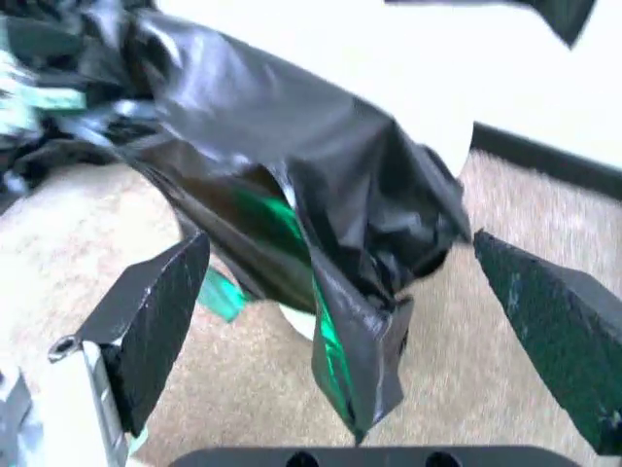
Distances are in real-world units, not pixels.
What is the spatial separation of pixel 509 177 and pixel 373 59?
1.197 feet

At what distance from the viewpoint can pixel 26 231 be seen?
23.74 inches

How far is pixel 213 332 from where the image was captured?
1.647 ft

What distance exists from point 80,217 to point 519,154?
0.844 m

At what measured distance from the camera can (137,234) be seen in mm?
591

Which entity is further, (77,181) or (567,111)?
(77,181)

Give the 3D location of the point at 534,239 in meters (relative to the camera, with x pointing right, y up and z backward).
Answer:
(0.379, -0.005, -0.528)

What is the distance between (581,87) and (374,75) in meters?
0.349

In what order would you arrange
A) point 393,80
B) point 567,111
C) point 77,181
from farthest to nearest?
1. point 77,181
2. point 567,111
3. point 393,80

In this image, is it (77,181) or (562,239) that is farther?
(77,181)

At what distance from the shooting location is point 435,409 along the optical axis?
42.9 cm

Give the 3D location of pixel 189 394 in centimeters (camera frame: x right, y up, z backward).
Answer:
(-17.7, -17.5, -46.3)

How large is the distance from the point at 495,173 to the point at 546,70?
14.9 cm

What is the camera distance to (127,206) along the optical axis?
0.623 m

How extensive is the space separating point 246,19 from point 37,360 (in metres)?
0.630

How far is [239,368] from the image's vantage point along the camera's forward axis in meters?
0.476

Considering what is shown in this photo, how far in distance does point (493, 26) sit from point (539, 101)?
128mm

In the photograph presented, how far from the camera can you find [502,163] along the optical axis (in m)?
0.602

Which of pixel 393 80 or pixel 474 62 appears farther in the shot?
pixel 474 62

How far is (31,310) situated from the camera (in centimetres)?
52.8

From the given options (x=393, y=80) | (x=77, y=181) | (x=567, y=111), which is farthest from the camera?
(x=77, y=181)

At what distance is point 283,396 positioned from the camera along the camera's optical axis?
456mm

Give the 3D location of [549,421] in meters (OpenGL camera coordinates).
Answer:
(0.313, -0.181, -0.408)
